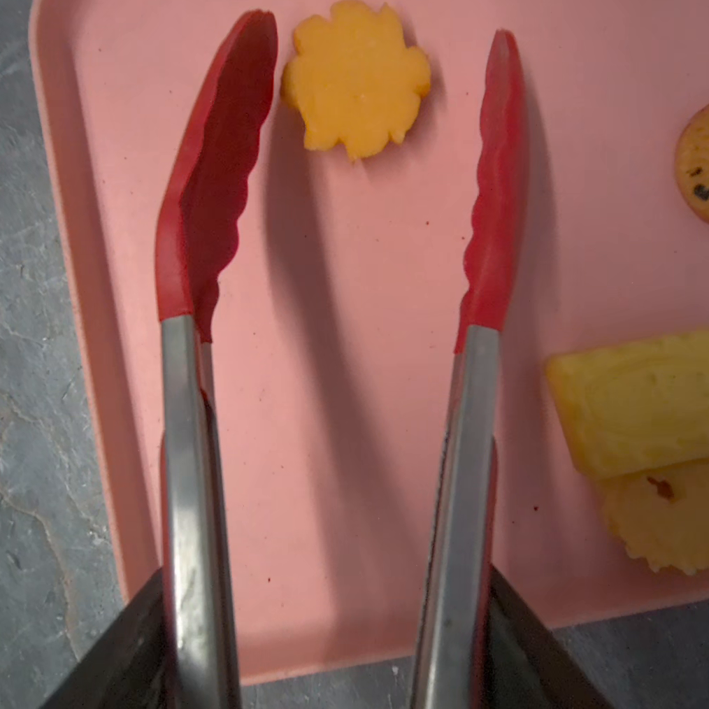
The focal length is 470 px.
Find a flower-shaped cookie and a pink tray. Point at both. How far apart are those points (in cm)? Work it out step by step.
Flower-shaped cookie: at (355, 78), depth: about 14.1 cm
Pink tray: at (321, 379), depth: about 15.4 cm
Offset in the image plane: about 8.6 cm
Depth offset = 15.4 - 14.1 = 1.3 cm
Straight-line distance = sqrt(offset in the image plane^2 + depth offset^2) = sqrt(8.6^2 + 1.3^2) = 8.7 cm
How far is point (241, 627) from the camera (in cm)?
15.4
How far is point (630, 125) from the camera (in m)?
0.152
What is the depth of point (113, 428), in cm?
14.8
